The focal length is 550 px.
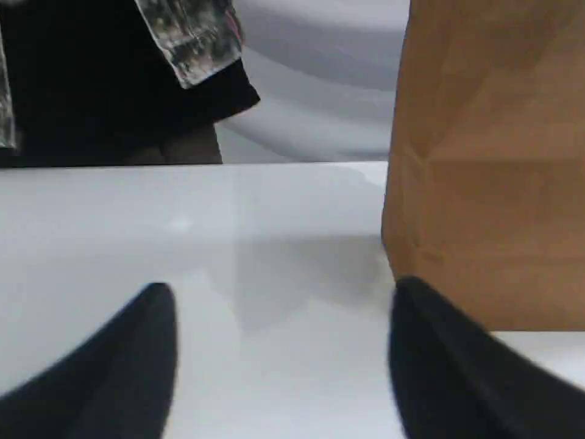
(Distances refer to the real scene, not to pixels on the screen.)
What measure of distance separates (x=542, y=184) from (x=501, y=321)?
0.376ft

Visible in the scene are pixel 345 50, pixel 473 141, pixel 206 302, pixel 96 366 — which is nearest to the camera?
pixel 96 366

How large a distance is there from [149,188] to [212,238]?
0.490ft

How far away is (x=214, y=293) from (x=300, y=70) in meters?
0.875

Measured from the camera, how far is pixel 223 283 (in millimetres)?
483

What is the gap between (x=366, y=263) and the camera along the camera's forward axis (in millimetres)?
510

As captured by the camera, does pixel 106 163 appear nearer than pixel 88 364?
No

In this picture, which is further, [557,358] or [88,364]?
[557,358]

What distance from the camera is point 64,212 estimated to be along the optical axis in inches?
23.66

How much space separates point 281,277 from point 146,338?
39.9 centimetres

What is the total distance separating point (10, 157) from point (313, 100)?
736 mm

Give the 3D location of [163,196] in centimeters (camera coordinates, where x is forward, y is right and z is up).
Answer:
(63.3, -15.0, 2.7)

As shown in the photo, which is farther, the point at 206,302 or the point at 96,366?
the point at 206,302

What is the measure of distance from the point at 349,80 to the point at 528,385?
1.206 m

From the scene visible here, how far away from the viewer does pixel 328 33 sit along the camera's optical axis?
3.875 ft

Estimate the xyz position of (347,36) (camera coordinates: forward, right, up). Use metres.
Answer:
(1.179, 0.119, 0.397)

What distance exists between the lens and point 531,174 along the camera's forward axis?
362 mm

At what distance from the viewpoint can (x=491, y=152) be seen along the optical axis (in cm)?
35.6

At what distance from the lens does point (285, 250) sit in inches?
20.84

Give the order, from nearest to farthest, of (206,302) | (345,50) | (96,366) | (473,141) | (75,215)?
(96,366)
(473,141)
(206,302)
(75,215)
(345,50)

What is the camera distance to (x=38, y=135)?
68.7 cm

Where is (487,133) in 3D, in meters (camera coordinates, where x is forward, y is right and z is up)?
(0.349, 0.123, 0.054)

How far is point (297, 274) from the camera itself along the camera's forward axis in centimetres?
49.6
